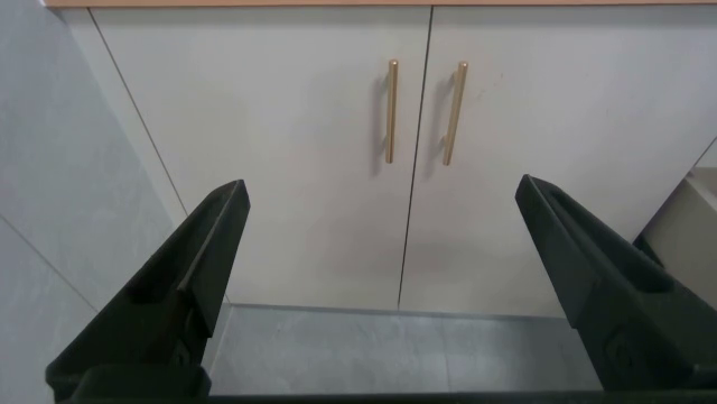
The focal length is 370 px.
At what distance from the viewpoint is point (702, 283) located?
0.505 metres

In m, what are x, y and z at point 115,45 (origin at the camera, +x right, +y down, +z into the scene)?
(-0.279, -0.185, 0.426)

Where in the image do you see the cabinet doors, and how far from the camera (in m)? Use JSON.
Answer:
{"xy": [426, 168], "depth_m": 0.534}

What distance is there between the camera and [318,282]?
0.756 m

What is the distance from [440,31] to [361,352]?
28.36 inches

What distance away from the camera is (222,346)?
880 millimetres

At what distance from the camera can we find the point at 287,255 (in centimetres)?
69.6

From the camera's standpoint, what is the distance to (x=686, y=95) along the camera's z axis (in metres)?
0.436

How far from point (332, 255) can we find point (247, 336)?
1.248 ft

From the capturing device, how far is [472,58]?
416 mm

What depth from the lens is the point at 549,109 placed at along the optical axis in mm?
456

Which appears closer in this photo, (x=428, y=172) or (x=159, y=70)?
(x=159, y=70)

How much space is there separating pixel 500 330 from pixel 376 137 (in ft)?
2.159

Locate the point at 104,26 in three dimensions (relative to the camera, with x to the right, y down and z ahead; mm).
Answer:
(-282, -200, 411)

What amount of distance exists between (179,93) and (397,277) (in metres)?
0.501

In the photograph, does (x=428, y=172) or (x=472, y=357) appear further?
(x=472, y=357)

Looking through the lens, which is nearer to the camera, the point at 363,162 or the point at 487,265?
the point at 363,162

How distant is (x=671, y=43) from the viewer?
39.5cm
